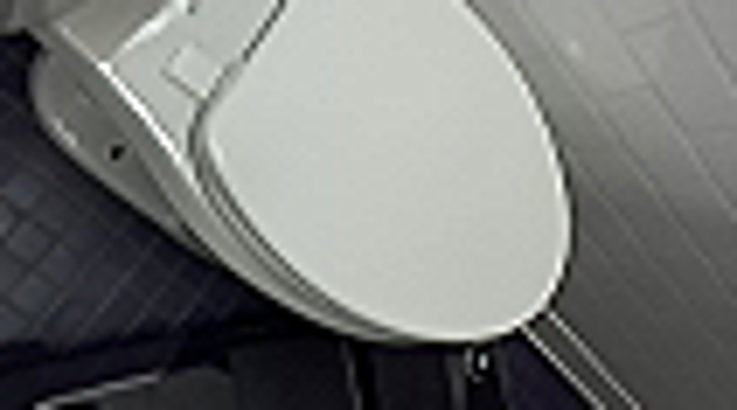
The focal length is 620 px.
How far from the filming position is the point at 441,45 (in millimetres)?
672

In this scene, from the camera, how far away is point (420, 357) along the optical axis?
0.834 m

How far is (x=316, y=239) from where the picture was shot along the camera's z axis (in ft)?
1.861

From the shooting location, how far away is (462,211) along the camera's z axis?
66.9 centimetres

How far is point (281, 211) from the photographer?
0.552 meters

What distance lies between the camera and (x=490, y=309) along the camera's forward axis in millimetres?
680

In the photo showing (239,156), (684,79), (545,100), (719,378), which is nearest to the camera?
(239,156)

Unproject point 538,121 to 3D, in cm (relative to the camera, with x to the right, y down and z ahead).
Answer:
(20.5, -10.0, 75.0)

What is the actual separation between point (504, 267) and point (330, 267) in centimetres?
22.5

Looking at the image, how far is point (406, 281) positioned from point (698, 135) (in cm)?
37.6

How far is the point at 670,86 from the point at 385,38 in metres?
0.312

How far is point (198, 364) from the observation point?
707mm

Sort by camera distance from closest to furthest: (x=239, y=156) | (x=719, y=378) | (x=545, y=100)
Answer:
(x=239, y=156)
(x=545, y=100)
(x=719, y=378)

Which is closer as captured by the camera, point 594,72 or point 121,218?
point 594,72

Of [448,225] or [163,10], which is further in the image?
[448,225]

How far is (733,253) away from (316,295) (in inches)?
23.10

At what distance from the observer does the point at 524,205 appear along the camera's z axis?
0.723 m

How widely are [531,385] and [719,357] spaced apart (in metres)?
0.432

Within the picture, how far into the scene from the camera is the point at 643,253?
0.935 meters

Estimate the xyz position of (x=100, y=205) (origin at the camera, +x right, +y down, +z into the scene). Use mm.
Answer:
(-385, 0, 901)

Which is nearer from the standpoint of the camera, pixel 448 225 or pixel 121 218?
pixel 448 225

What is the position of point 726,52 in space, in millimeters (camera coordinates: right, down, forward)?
(346, -148, 598)

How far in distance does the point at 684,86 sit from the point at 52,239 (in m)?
0.818
